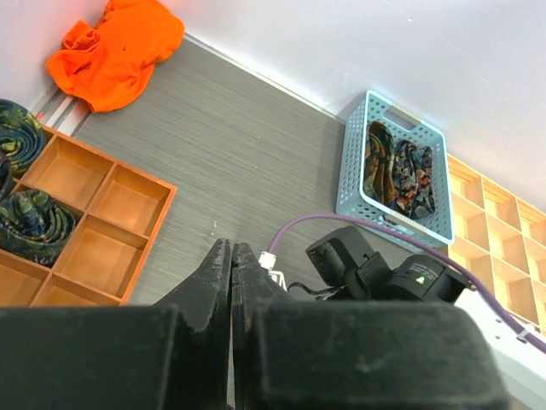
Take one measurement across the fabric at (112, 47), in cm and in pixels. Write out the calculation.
True size ≈ 14.1 cm
Opposite edges: (79, 21), (149, 77)
Apparent size = √((149 − 79)² + (77 − 21)²) = 90 px
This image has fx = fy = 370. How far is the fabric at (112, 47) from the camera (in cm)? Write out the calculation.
Depth = focal length × true size / apparent size = 370 × 14.1 / 90 = 58.0 cm
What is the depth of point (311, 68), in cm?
76.4
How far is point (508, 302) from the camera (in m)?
0.751
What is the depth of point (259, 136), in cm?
69.5
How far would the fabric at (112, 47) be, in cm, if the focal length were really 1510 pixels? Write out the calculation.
Depth = focal length × true size / apparent size = 1510 × 14.1 / 90 = 236.6 cm
